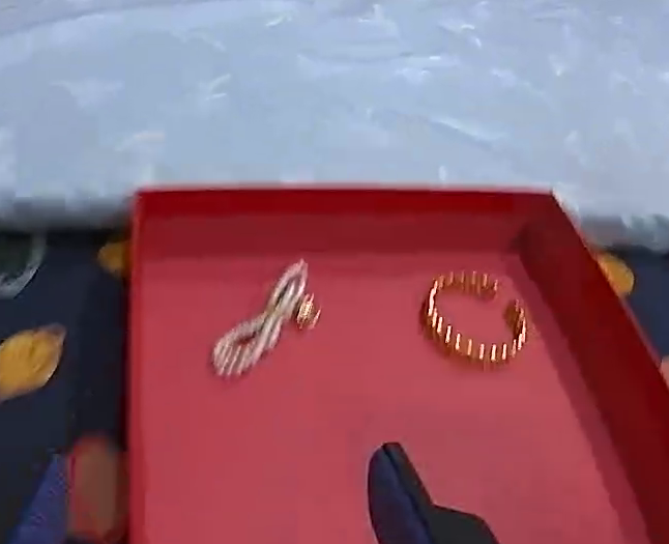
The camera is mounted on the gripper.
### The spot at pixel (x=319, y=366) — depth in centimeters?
30.5 cm

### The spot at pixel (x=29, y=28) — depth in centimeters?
42.3 cm

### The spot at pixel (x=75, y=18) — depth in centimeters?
44.2 cm

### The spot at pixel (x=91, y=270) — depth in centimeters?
32.3 cm

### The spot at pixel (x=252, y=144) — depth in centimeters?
36.6 cm

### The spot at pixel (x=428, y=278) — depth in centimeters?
36.1 cm

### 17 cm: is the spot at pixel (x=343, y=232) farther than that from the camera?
yep

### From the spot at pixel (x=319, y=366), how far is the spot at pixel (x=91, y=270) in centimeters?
13.2 cm

